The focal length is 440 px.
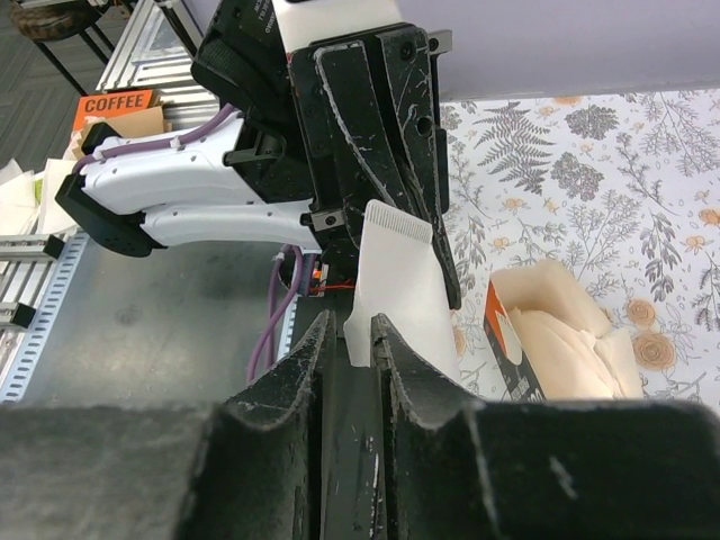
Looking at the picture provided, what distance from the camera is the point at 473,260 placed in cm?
51.6

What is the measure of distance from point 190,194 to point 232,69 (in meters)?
0.163

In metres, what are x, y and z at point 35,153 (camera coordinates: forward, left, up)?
(2.067, 1.530, 0.559)

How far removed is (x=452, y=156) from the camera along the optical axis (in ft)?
1.922

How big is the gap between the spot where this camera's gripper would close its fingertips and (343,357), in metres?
0.352

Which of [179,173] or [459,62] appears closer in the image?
[179,173]

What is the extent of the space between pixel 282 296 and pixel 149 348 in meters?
0.182

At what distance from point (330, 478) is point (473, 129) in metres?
0.469

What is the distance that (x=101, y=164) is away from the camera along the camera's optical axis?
1.325 feet

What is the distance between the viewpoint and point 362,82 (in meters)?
0.191

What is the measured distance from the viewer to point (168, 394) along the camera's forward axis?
1.698 ft

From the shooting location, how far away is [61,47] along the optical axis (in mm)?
2349

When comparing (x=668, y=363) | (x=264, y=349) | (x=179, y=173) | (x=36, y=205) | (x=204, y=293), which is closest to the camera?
(x=179, y=173)

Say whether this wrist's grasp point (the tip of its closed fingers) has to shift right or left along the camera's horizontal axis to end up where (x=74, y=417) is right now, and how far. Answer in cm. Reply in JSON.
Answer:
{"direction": "left", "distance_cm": 2.0}

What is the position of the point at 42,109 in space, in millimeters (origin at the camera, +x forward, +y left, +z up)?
(2209, 1601, 820)

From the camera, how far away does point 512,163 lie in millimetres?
562

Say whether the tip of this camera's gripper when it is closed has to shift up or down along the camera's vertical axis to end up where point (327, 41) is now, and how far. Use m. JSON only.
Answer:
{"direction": "up", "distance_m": 0.123}

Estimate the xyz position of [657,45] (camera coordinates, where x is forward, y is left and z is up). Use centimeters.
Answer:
(57.3, -39.4, 29.7)

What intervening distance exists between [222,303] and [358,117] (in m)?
0.415

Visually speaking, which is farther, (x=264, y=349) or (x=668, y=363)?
(x=264, y=349)

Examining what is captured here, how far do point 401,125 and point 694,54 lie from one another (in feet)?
2.015

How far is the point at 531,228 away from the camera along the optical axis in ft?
1.698

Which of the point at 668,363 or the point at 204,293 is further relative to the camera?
the point at 204,293

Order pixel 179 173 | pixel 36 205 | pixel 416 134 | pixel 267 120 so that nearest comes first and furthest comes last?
pixel 416 134 → pixel 267 120 → pixel 179 173 → pixel 36 205

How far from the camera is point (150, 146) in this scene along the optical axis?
38.3 cm

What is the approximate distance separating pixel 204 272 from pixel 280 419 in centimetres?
55.5

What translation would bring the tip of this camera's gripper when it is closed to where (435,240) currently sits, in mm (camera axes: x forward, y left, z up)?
(41, -36, 31)
